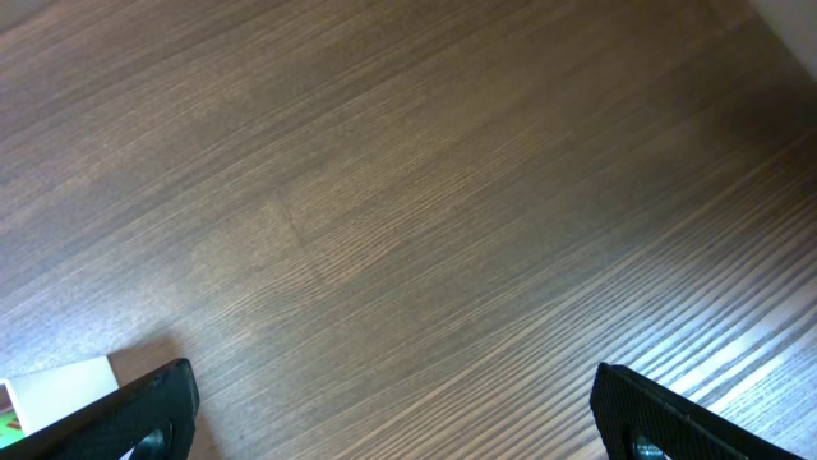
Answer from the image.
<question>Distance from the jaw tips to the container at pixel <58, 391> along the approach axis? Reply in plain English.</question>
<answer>It's 14.5 centimetres.</answer>
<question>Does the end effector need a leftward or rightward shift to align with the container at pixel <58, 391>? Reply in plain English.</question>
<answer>The answer is left.</answer>
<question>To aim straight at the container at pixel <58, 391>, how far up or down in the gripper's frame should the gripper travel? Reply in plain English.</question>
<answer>15.7 centimetres down in the wrist view.</answer>
